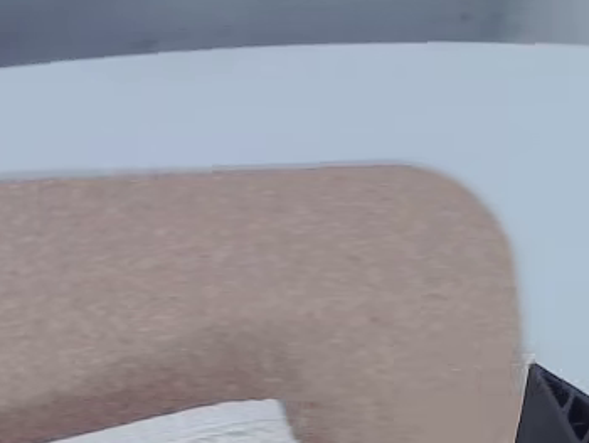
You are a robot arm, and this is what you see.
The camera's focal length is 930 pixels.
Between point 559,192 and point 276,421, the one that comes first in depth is point 276,421.
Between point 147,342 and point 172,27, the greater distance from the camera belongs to point 172,27.
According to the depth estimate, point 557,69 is 0.36 metres from the camera.
